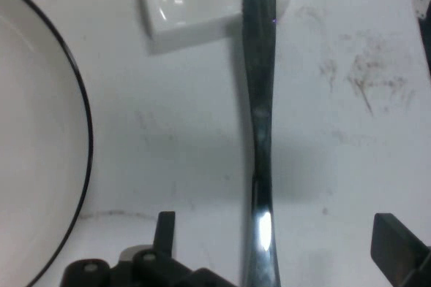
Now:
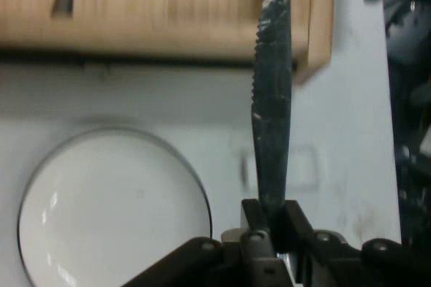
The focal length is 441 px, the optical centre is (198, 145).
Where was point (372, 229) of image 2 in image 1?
[379, 76]
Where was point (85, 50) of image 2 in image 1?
out of view
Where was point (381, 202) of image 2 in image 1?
[391, 28]
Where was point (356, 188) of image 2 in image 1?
[346, 9]
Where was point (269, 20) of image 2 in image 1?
out of view
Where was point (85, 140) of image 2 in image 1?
out of view
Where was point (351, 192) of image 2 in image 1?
[338, 18]
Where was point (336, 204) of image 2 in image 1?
[314, 44]
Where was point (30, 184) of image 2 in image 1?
out of view
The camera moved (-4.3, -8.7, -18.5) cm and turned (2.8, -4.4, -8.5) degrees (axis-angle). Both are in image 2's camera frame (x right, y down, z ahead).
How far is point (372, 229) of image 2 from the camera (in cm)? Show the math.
Match in image 1: (379, 76)
Lens distortion: small
With the camera's turn undone = (379, 76) rotated by (-2.8, 4.4, 8.5) degrees = (426, 127)
Disparity in y = 127 − 229 = -102 px
Pixels from centre = 127 − 145 = -18 px
Depth = (focal length × move down − pixels from centre × move ahead) / disparity = (441 × (-8.7) − (-18) × (-18.5)) / (-102) = (-3836.7 − 333) / (-102) = -4169.7 / (-102) = 40.9 cm
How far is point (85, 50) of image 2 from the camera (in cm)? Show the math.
Match in image 1: out of view, so can't triangulate
Depth ≈ 34.9 cm
